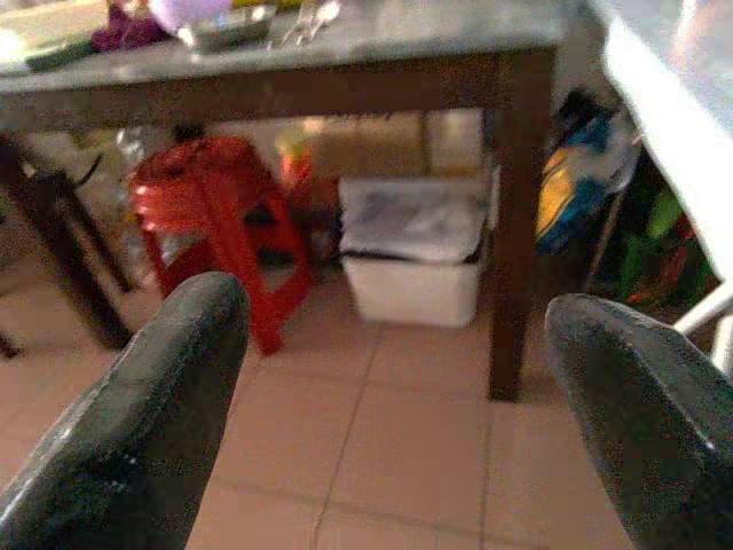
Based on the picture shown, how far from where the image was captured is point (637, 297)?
1053 millimetres

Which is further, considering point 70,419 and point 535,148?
point 535,148

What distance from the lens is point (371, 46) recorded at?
21.92 inches

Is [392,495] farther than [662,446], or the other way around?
[392,495]

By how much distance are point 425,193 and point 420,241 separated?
197mm

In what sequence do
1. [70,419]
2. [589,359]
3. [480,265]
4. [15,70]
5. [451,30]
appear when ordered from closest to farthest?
[70,419]
[589,359]
[451,30]
[15,70]
[480,265]

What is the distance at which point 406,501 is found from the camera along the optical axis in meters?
0.844

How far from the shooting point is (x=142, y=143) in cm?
124.7

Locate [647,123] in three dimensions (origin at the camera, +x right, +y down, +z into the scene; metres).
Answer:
(0.203, -0.111, 0.341)

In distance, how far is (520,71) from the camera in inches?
21.75

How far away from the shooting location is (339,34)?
2.030ft

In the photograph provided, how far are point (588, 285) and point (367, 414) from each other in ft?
2.071

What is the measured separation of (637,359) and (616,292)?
1178mm

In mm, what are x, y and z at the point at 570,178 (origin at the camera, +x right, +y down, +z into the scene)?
(373, -177, 869)

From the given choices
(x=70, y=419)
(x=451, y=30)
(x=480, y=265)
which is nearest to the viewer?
(x=70, y=419)

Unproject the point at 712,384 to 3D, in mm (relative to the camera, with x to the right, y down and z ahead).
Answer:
(48, 16, 65)

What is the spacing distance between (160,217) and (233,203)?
0.157 m

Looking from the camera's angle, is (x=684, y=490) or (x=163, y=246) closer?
(x=684, y=490)

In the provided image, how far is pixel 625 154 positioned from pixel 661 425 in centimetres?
94.3

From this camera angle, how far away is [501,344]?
86.1 cm

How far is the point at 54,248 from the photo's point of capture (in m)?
1.035

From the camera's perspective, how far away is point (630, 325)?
79 millimetres

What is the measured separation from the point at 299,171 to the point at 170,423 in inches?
50.56
